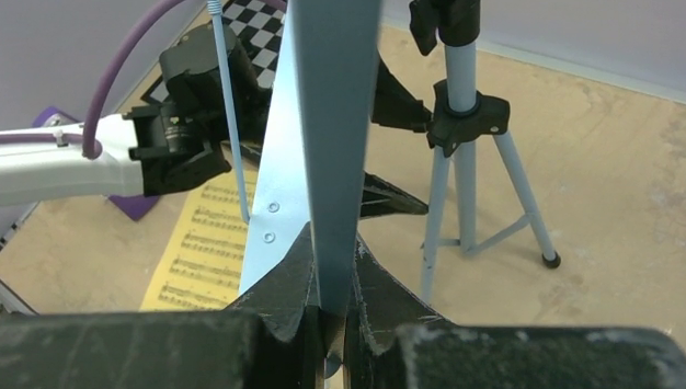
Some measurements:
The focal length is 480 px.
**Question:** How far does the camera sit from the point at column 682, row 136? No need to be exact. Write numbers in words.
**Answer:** Six hundred twenty-four millimetres

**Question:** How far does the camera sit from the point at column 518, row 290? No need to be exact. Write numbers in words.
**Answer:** Five hundred eighty-eight millimetres

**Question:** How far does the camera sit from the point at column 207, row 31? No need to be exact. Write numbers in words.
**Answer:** Three hundred eighty-four millimetres

